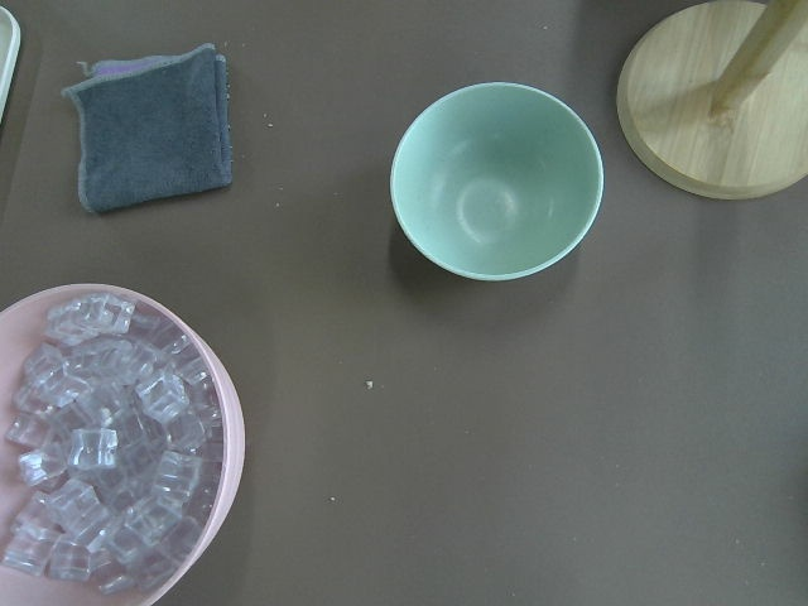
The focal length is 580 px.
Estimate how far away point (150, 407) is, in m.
0.358
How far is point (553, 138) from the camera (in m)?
0.390
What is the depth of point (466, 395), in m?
0.404
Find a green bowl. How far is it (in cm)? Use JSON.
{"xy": [495, 178], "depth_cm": 41.8}
